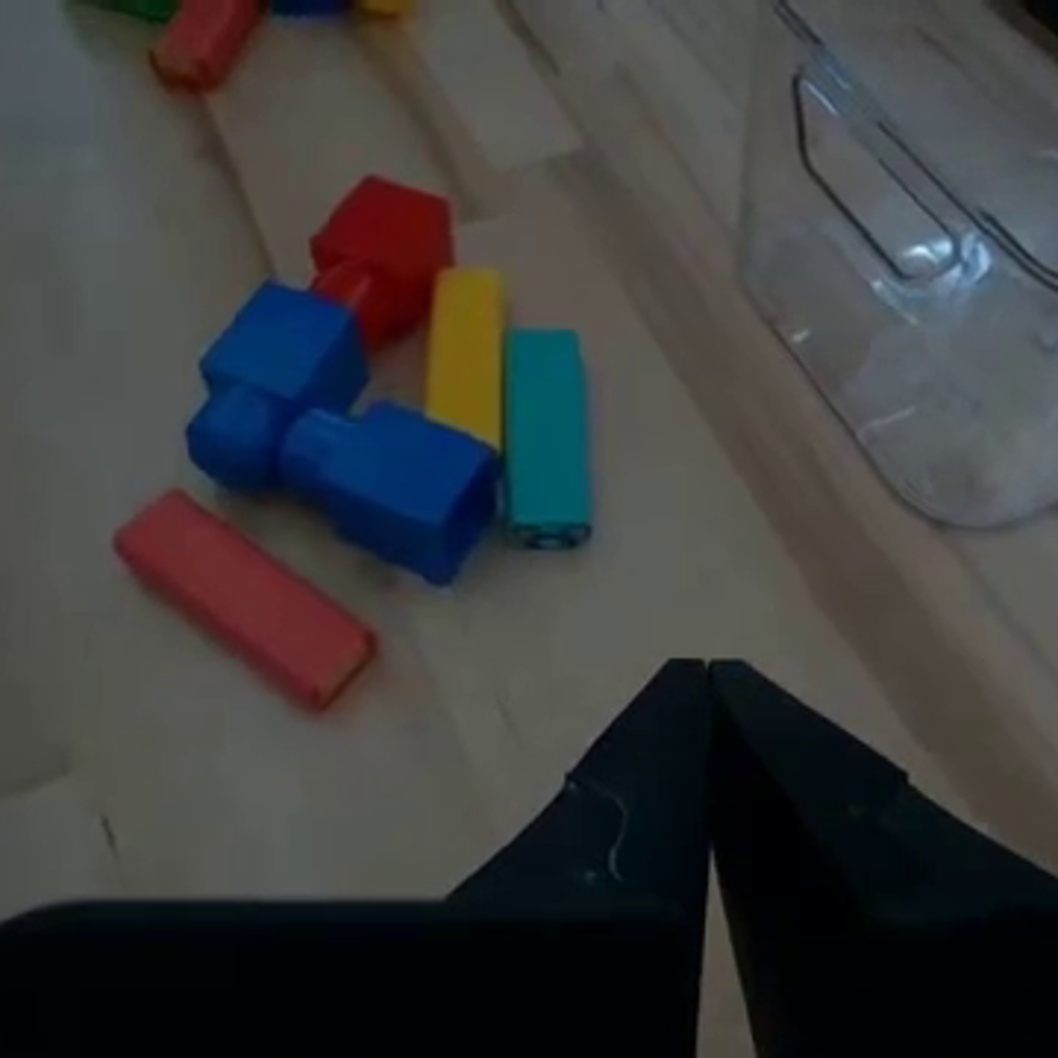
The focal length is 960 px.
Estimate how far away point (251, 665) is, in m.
0.258
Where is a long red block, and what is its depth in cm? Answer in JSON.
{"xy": [280, 621], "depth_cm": 25.0}
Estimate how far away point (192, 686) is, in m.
0.253
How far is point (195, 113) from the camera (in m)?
0.381
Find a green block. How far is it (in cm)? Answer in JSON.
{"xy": [548, 409], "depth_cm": 29.5}
